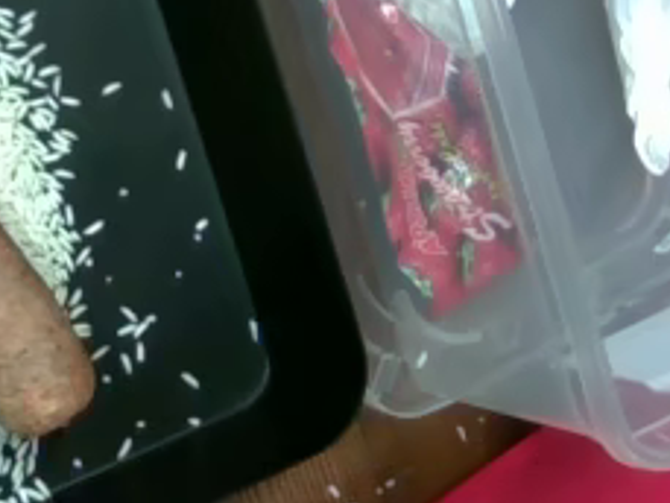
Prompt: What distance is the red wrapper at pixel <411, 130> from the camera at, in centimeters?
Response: Roughly 33.1 cm

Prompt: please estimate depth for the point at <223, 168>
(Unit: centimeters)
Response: Roughly 30.5 cm

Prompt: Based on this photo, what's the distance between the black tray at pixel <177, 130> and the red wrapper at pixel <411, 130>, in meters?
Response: Roughly 0.079 m

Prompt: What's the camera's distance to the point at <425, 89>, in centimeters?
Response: Roughly 33.6 cm

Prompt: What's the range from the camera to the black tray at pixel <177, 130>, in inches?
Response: Roughly 11.9 in

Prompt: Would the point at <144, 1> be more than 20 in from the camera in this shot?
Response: No

